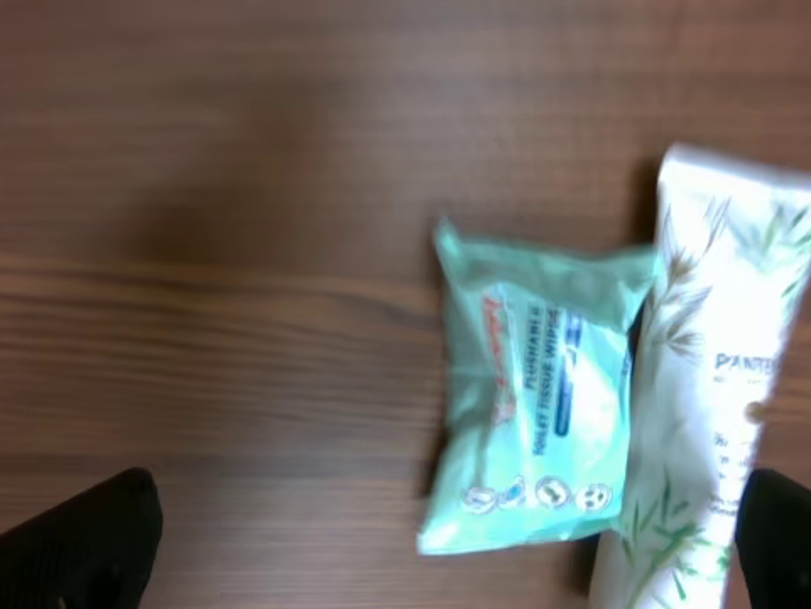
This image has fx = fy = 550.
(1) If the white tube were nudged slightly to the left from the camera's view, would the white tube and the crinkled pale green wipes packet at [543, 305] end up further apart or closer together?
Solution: closer together
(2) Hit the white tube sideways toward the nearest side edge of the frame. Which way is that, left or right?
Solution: right
